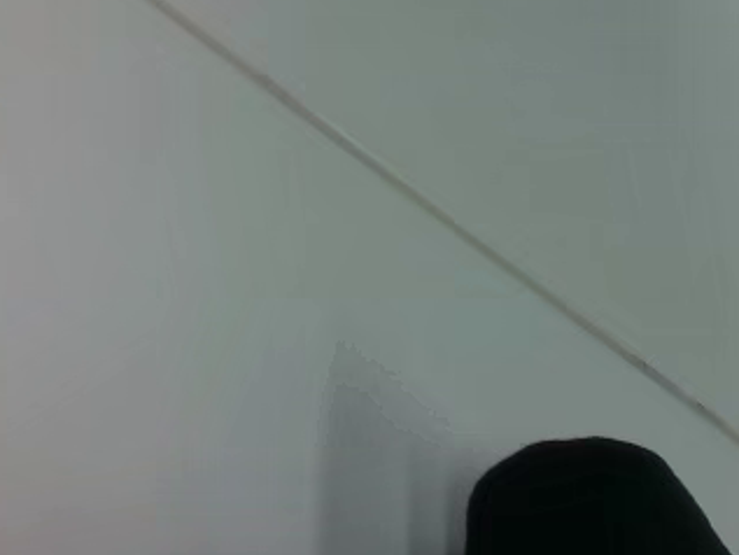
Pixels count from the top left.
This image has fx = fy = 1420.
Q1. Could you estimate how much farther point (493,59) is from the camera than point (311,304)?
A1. 0.153 metres

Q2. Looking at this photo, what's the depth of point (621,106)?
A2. 0.511 metres

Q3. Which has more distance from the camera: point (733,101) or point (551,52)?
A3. point (733,101)

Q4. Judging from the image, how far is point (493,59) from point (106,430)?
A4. 0.247 metres

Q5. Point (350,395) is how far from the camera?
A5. 0.280 metres

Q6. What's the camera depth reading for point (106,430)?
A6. 0.223 metres

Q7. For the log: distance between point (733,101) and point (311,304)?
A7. 0.402 metres

